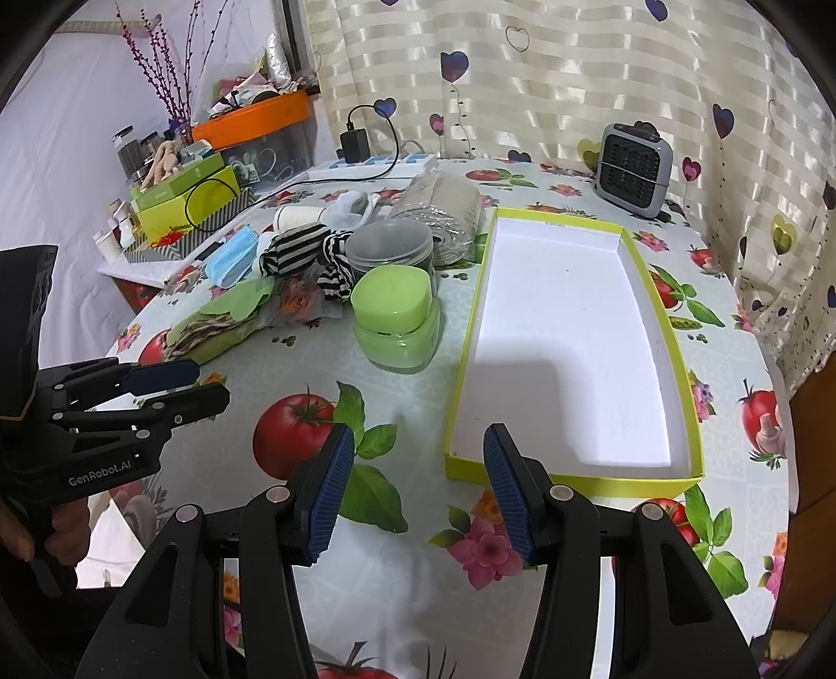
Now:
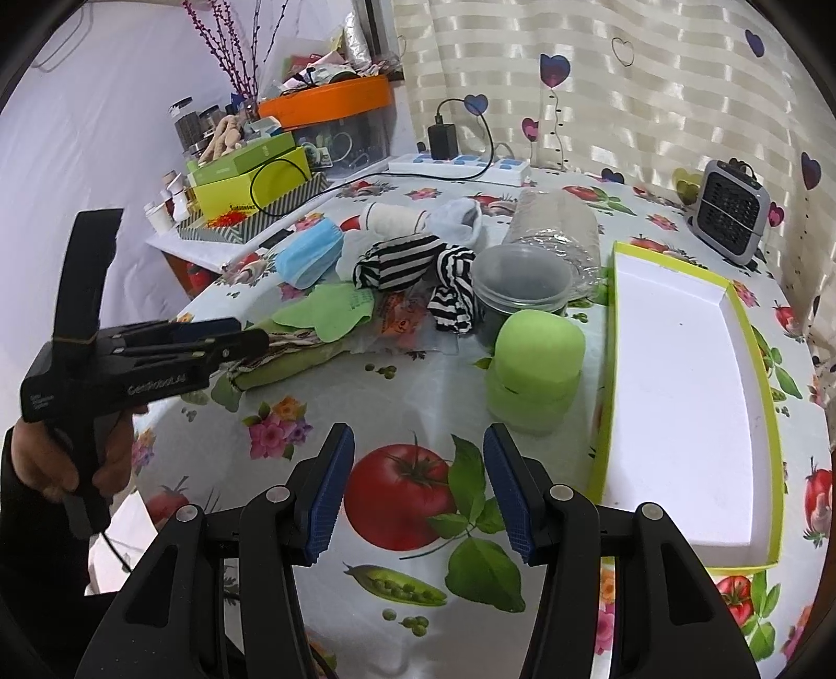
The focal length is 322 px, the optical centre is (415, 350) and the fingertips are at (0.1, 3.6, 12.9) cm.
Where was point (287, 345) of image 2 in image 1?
[209, 328]
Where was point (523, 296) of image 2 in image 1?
[384, 257]
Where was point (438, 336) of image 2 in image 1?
[327, 305]
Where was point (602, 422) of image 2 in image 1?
[468, 355]
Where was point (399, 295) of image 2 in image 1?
[297, 277]
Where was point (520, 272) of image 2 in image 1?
[385, 240]
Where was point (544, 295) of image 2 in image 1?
[400, 253]
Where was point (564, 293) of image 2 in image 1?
[418, 250]
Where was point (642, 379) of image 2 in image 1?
[520, 320]
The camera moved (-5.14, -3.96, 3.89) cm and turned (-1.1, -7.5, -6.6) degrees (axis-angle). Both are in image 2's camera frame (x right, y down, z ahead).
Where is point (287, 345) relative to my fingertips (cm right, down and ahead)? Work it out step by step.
Match in image 1: (209, 328)
Lens distortion: too large to triangulate
Estimated depth: about 23.0 cm
Right of the camera: about -9.7 cm
Down from the camera: about -0.4 cm
Offset = (right, down, depth) - fingertips = (-9.7, -0.4, 23.0) - (0.1, 3.6, 12.9) = (-9.8, -4.0, 10.1) cm
Would the fingertips close on that exact spot? no
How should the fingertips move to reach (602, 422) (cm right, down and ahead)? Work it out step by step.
Match in image 1: (468, 355)
Lens distortion: too large to triangulate
Estimated depth: about 17.0 cm
Right of the camera: about 11.4 cm
Down from the camera: about 4.4 cm
Offset = (right, down, depth) - fingertips = (11.4, 4.4, 17.0) - (0.1, 3.6, 12.9) = (11.3, 0.8, 4.1) cm
Would the fingertips close on that exact spot? no
